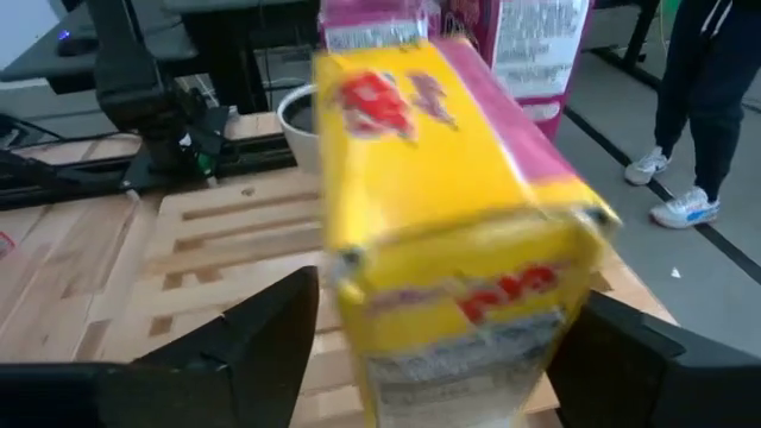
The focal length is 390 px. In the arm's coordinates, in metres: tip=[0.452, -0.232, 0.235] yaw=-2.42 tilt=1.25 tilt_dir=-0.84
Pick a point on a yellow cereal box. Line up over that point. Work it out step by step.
Yellow cereal box: at (466, 221)
Spot straight below the gripper: (425, 281)
Offset right in the image ~ 0.002 m
Offset up in the image ~ -0.032 m (measured parallel to the ground, though from here the point appears above the landing spot)
Image right, in the arm's axes = (cos(yaw), sin(yaw)) = (cos(-2.42), sin(-2.42)) = (-0.751, -0.661)
Image up, in the arm's axes = (-sin(yaw), cos(yaw)) = (0.661, -0.751)
Move = offset right * image right + offset up * image up = 0.002 * (-0.751, -0.661) + (-0.032) * (0.661, -0.751) = (-0.023, 0.023) m
Goal = tip + move = (0.452, -0.232) + (-0.023, 0.023) = (0.429, -0.209) m
Length of the move = sqrt((-0.023)**2 + 0.023**2) = 0.033 m
Lined up before the move (within 0.02 m)? 0.033 >= 0.02, so no
